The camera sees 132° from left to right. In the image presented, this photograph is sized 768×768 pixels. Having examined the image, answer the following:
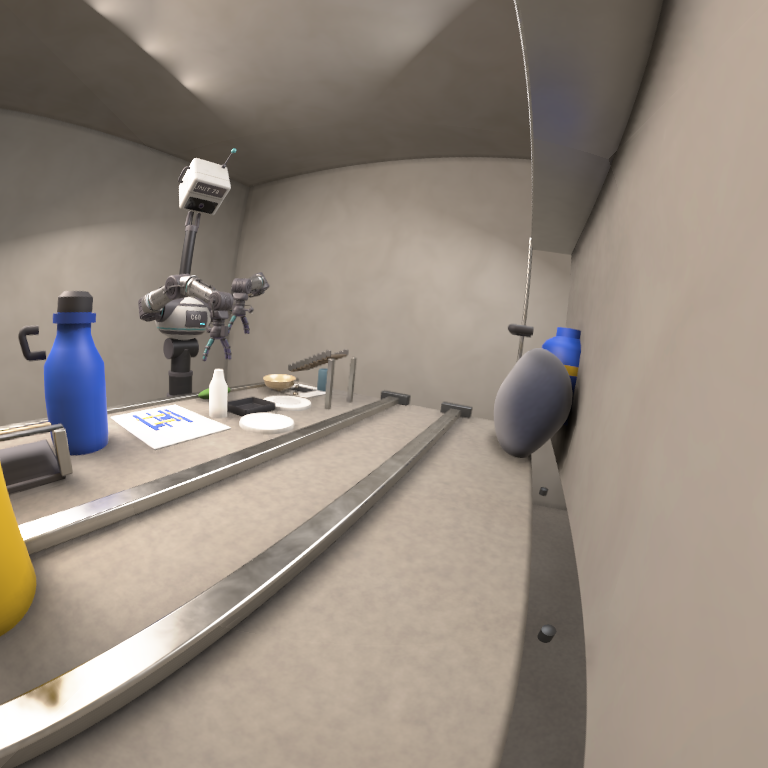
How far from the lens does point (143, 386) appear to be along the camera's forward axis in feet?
7.507

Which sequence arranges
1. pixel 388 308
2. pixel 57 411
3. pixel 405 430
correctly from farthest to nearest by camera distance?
pixel 388 308
pixel 405 430
pixel 57 411

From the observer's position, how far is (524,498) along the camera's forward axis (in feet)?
2.172

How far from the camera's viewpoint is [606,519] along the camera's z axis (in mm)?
409

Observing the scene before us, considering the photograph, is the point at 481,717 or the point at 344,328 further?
the point at 344,328

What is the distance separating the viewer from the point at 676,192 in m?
0.249

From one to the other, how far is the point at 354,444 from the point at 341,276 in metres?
1.929

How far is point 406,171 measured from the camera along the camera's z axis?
7.239 ft

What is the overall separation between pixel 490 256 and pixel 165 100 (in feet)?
7.950

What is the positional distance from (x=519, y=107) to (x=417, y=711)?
2255 mm

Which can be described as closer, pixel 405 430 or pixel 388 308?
pixel 405 430

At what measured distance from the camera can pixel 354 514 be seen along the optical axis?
0.515m

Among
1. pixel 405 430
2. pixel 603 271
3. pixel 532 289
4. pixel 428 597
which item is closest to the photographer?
pixel 428 597

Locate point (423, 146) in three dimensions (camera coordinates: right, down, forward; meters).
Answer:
(0.283, -1.703, 1.954)

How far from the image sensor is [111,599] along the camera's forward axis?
237 millimetres

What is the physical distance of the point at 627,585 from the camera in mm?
262

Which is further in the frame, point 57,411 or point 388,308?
point 388,308

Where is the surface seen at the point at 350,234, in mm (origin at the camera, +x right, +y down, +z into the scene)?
(-266, -1188, 2455)

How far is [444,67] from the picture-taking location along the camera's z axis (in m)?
1.088

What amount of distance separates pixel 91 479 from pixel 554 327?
91.10 inches

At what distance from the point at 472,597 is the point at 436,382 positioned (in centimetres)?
198.6

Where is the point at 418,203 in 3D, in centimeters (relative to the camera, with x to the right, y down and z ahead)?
(25.5, -133.6, 220.7)

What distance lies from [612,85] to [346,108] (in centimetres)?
183.7
